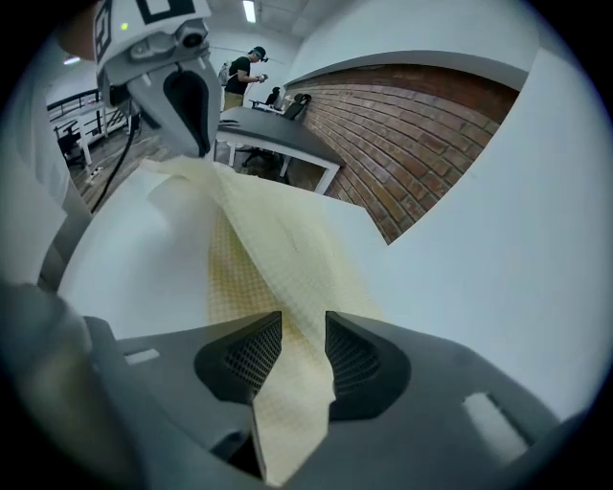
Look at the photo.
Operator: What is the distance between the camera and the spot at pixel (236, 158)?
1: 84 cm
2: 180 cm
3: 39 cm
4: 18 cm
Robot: 2
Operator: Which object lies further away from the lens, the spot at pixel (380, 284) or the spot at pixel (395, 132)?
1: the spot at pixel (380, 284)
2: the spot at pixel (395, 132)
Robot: 2
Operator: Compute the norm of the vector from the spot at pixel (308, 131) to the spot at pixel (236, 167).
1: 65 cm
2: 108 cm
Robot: 2
